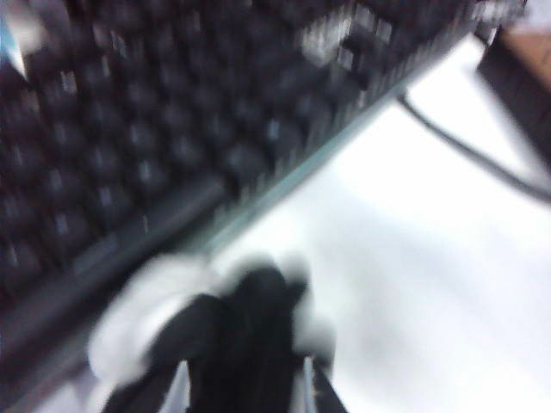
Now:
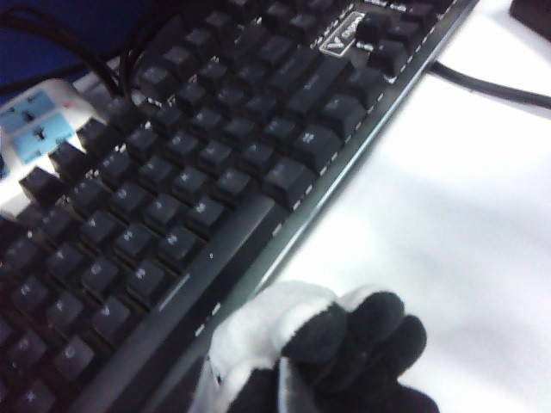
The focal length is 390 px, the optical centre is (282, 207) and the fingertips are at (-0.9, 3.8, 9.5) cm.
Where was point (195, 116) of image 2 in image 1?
[161, 69]
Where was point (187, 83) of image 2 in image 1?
[159, 28]
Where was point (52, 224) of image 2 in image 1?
out of view
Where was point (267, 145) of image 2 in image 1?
[230, 122]
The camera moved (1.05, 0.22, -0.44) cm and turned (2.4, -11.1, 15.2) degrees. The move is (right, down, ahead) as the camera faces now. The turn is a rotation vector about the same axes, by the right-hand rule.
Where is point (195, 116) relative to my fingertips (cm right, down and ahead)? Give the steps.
In image 1: (161, 69)
Lens distortion: small
Without the rotation = (161, 69) rotated by (-2.4, 11.1, -15.2) degrees = (213, 118)
Parallax in x = 213 - 195 = 18 px
Pixels from centre = 213 - 282 = -69 px
Depth = (focal length * move right - pixels from centre * move ahead) / parallax = (390 * 1.05 - (-69) * (-0.44)) / 18 = (409.5 - 30.36) / 18 = 379.14 / 18 = 21.1 cm
Right of the camera = (x - centre x) * depth / focal length = (195 - 282) * 21.1 / 390 = -4.7 cm
Down from the camera = (y - centre y) * depth / focal length = (116 - 207) * 21.1 / 390 = -4.9 cm
Offset = (right, down, depth) - fingertips = (-4.7, -4.9, 21.1) - (-0.9, 3.8, 9.5) = (-3.8, -8.7, 11.6) cm
Would closing now pinch that exact spot? no
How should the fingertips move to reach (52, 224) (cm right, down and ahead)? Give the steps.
In image 1: out of view, so can't triangulate
Depth ≈ 18.1 cm
Right of the camera = (x - centre x) * depth / focal length = (52 - 282) * 18.1 / 390 = -10.7 cm
Down from the camera = (y - centre y) * depth / focal length = (224 - 207) * 18.1 / 390 = 0.8 cm
Offset = (right, down, depth) - fingertips = (-10.7, 0.8, 18.1) - (-0.9, 3.8, 9.5) = (-9.8, -3.0, 8.6) cm
Would closing now pinch that exact spot? no
